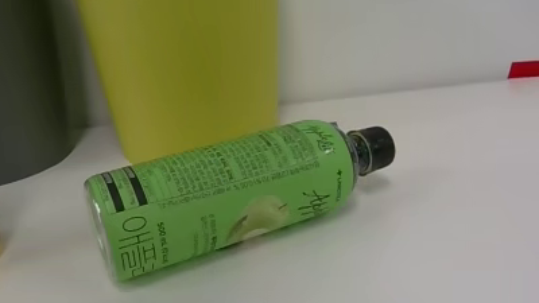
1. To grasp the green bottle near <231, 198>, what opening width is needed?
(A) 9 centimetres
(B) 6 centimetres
B
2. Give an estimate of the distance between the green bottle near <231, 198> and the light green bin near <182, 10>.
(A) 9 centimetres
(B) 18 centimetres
B
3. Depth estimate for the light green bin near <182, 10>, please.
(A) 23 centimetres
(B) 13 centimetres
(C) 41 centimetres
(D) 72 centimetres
C
